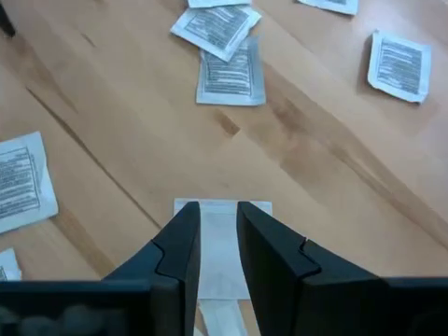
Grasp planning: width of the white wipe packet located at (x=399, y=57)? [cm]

About 4.8 cm.

